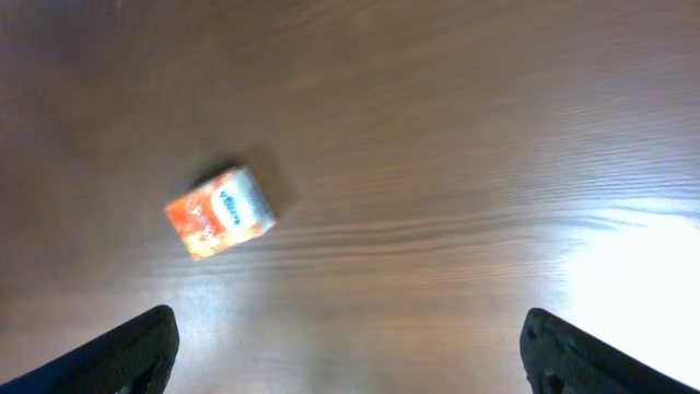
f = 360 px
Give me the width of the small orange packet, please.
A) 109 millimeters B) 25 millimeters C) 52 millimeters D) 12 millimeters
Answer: C)
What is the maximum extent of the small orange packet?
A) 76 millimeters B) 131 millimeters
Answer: A)
